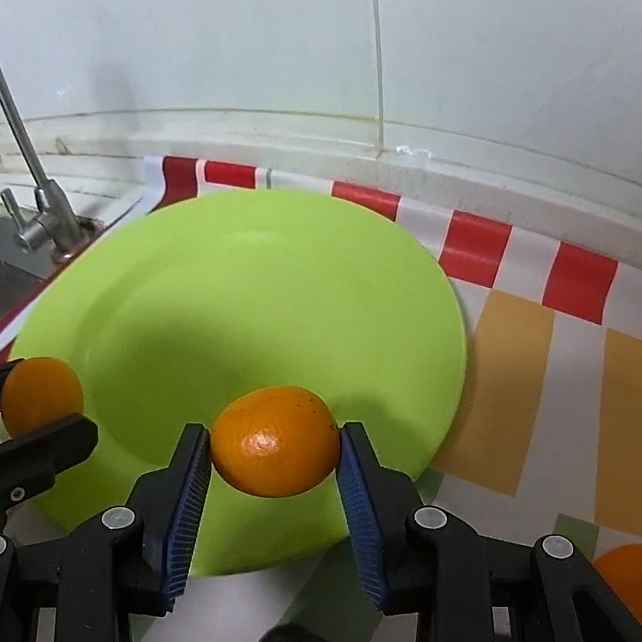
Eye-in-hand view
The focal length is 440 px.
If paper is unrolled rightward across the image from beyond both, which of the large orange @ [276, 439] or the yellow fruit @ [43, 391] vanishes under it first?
the yellow fruit
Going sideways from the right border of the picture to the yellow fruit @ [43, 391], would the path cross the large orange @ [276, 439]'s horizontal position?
yes
